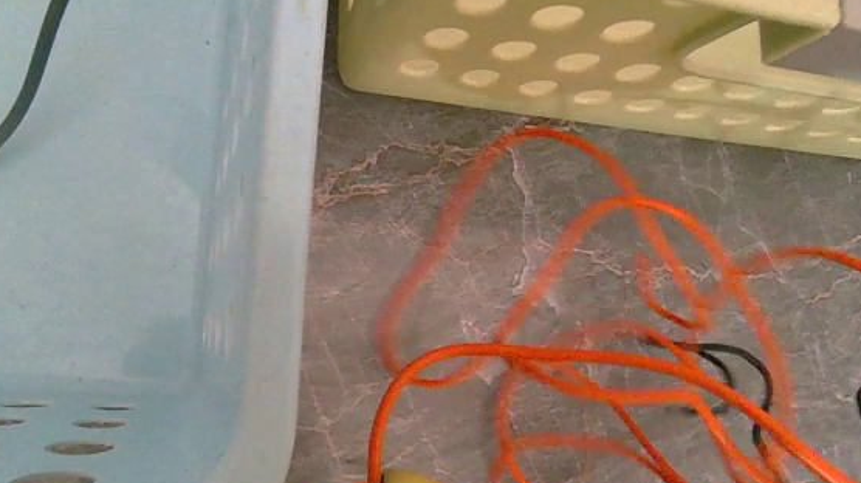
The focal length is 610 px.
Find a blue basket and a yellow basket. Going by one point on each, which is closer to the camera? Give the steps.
Blue basket: at (92, 298), depth ~ 13.0 cm
Yellow basket: at (649, 20), depth ~ 10.5 cm
Comparison: 10.5 < 13.0
Closer: yellow basket
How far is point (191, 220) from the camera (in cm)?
13.6
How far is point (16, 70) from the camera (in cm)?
12.9
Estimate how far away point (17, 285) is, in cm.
12.6
